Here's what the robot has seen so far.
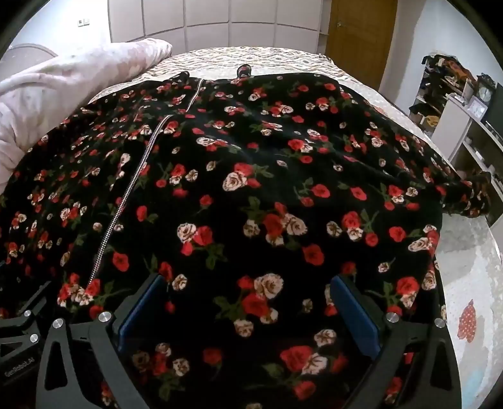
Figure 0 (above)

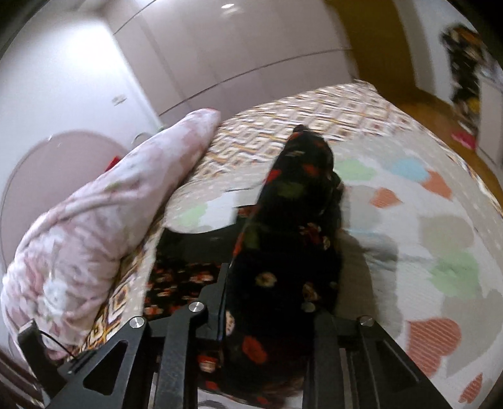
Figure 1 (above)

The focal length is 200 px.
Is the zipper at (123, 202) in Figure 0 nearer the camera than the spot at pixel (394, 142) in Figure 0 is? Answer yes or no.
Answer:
Yes
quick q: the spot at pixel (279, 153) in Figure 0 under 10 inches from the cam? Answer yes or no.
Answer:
Yes
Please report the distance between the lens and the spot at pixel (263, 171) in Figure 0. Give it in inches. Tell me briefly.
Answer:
I'd say 5.7 inches.
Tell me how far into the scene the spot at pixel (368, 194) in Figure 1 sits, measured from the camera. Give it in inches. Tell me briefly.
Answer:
I'd estimate 13.2 inches.
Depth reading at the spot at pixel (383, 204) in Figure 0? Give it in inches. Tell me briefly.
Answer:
Its depth is about 5.1 inches.
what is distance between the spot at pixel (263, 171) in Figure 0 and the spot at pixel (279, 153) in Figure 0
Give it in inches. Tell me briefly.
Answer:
About 1.4 inches.
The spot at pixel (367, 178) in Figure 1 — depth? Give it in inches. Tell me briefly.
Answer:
Estimated at 14.5 inches.
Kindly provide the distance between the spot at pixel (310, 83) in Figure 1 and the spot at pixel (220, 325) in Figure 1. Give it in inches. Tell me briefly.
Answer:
About 81.7 inches apart.
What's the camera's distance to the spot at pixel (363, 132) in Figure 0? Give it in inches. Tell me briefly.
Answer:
The depth is 7.1 inches.
